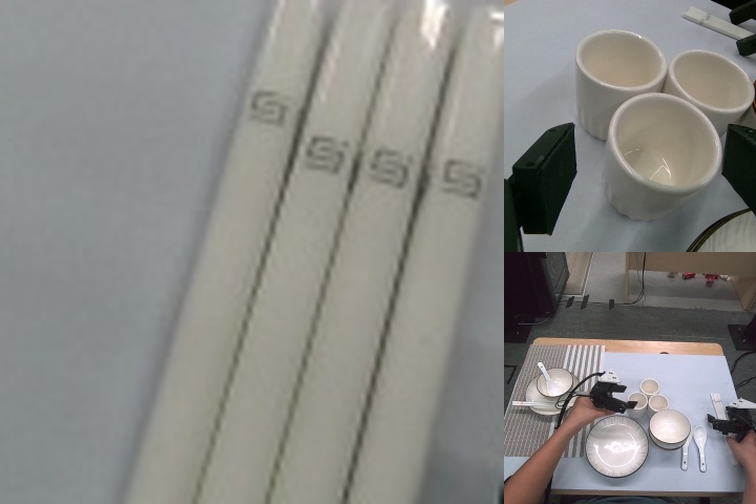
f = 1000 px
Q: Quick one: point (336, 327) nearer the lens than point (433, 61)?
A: yes
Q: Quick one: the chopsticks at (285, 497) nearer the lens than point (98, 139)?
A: yes
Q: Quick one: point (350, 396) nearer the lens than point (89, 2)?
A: yes
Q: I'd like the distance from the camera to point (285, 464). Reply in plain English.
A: From the lens, point (285, 464) is about 10.4 cm away.
